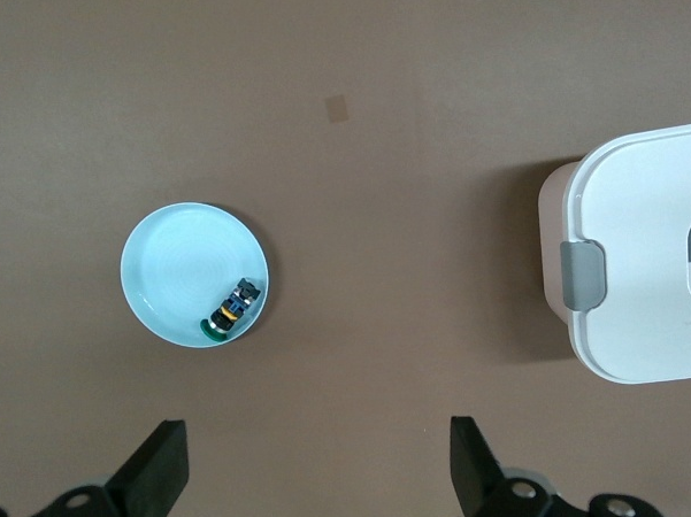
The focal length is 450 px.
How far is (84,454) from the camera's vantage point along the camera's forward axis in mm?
625

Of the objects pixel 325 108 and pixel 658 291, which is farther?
pixel 325 108

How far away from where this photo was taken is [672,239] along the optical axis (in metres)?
0.394

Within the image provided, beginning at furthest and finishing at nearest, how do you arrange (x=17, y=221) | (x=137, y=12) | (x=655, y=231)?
(x=17, y=221), (x=137, y=12), (x=655, y=231)

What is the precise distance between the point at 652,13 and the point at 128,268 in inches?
27.34

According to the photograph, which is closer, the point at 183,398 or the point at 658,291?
the point at 658,291

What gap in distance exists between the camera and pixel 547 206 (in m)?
0.480

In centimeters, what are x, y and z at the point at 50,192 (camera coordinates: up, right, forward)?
(8.4, -37.4, 56.2)

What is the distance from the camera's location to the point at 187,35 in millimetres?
525

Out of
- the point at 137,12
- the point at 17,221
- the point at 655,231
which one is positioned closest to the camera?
the point at 655,231

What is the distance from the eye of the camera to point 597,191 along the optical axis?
38.9 centimetres

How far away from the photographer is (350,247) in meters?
0.562

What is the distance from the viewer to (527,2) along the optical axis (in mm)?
507

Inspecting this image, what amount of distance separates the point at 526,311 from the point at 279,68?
0.430m

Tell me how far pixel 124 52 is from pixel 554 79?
513 millimetres

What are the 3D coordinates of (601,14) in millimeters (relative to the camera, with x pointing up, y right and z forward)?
(282, 296, 506)

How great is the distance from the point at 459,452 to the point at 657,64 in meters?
0.578

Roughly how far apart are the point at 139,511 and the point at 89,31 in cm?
58.8

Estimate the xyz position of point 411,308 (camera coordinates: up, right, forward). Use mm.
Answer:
(-64, 84, 573)

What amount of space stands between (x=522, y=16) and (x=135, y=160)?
0.494 metres

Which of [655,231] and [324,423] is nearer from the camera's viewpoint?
[655,231]

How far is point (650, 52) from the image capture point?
511 millimetres

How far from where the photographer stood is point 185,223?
561mm
